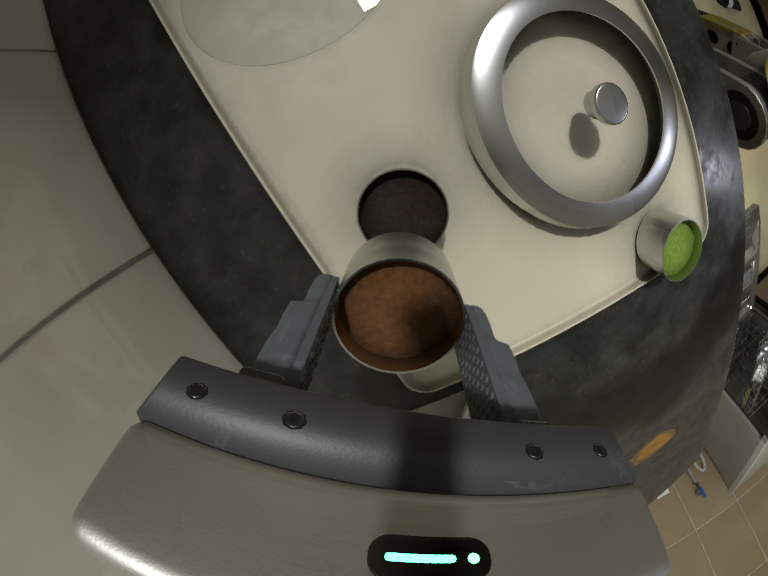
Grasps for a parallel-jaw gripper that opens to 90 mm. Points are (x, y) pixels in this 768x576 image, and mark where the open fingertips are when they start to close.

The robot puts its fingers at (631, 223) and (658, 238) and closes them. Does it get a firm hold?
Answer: Yes

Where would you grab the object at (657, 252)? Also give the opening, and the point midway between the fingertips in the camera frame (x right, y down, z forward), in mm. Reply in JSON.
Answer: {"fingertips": [[639, 271], [660, 197]], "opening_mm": 73, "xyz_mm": [244, -48, 222]}

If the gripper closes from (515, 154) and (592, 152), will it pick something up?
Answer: No

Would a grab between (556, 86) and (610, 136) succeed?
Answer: Yes

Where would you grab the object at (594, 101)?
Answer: [[581, 71], [595, 138]]

